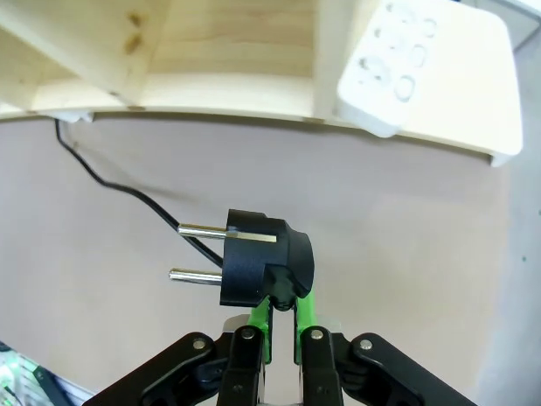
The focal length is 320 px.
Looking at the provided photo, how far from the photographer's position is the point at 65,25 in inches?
6.70

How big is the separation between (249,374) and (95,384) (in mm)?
431

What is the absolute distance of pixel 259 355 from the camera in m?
0.091

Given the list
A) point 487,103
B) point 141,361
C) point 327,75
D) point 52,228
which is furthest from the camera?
point 52,228

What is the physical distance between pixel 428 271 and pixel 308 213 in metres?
0.156

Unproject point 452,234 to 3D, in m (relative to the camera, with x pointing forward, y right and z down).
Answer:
(0.325, 0.212, 0.036)

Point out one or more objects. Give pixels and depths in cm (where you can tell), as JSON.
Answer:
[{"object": "cable", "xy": [121, 189]}, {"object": "white multi-socket block", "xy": [387, 72], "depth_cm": 25.6}]

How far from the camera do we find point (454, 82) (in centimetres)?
28.5

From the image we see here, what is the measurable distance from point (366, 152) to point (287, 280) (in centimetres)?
26.1

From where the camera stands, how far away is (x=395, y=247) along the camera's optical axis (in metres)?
0.332

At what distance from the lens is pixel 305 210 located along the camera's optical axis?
0.346m

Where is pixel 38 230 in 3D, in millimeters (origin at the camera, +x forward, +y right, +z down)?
(389, -355, 39)

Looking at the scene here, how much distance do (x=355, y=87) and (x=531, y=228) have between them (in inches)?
12.16

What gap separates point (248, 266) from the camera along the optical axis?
4.48 inches

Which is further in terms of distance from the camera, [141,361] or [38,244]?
[38,244]

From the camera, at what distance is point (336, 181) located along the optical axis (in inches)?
13.58

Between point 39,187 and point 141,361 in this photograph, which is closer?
point 141,361

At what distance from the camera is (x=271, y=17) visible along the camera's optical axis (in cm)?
29.4
